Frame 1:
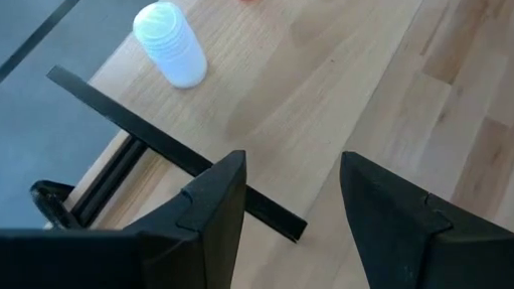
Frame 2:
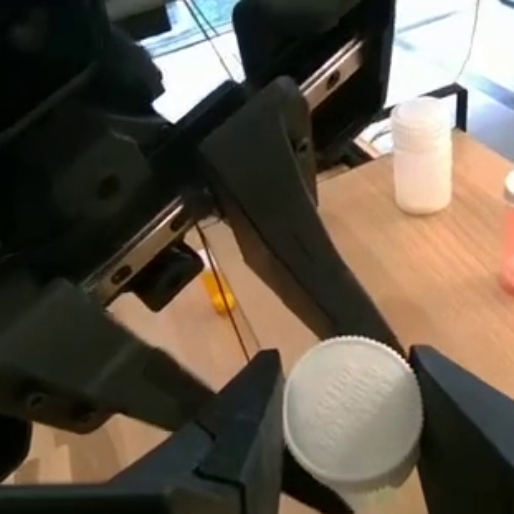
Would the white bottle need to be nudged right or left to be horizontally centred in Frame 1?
right
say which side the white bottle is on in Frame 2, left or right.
right
